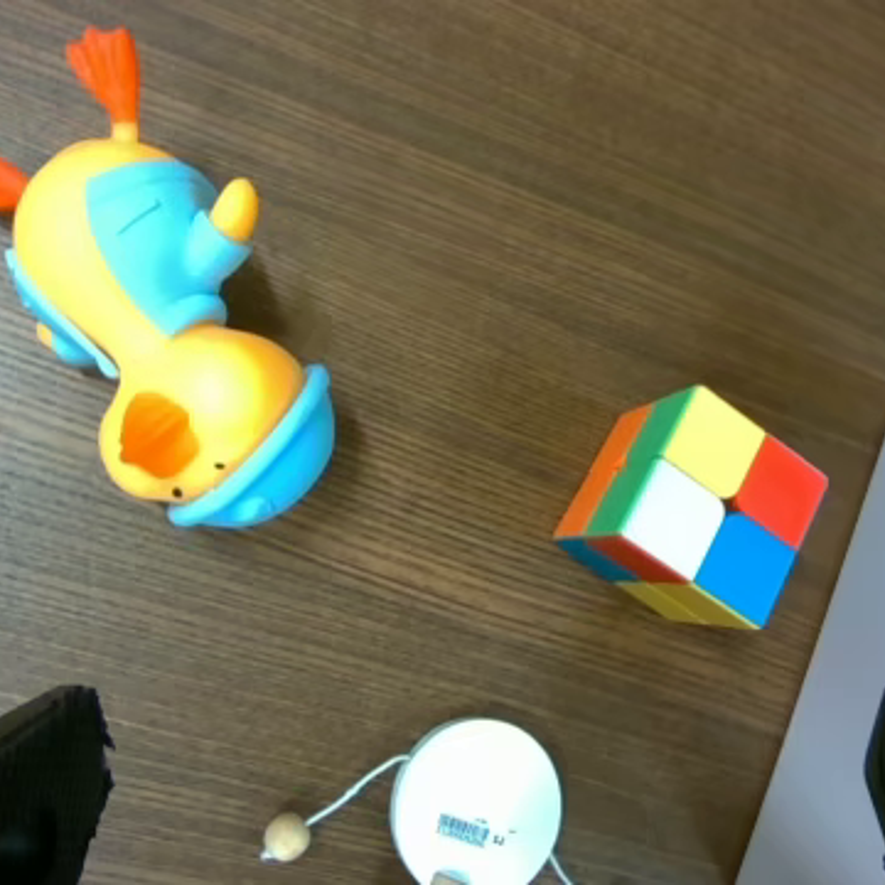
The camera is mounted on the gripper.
Going to the yellow-and-blue duck toy after the cube at (689, 517), would the gripper head left or right? -> Left.
If the cube at (689, 517) should be pushed away from the yellow-and-blue duck toy, do the fingers go on its right or left side in the camera image? -> Left.
If you swept your eyes down from the top edge of the picture, which of the yellow-and-blue duck toy or the cube at (689, 517) would you come to first? -> The yellow-and-blue duck toy.
